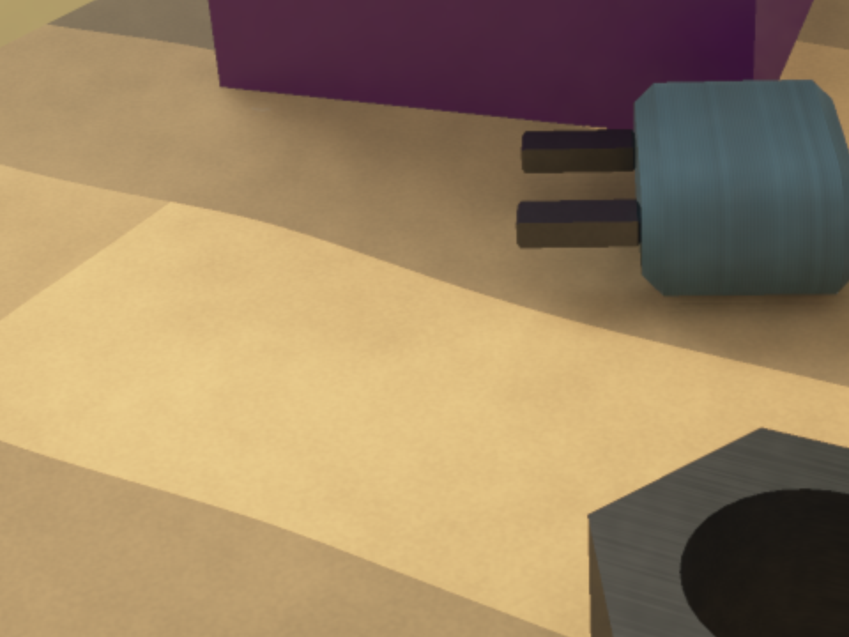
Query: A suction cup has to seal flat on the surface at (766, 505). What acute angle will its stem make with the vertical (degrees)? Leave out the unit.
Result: 90
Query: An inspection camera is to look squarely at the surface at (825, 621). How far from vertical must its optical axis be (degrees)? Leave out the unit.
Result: 90
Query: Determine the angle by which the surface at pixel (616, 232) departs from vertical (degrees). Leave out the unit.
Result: 0
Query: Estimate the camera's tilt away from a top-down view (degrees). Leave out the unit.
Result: 57
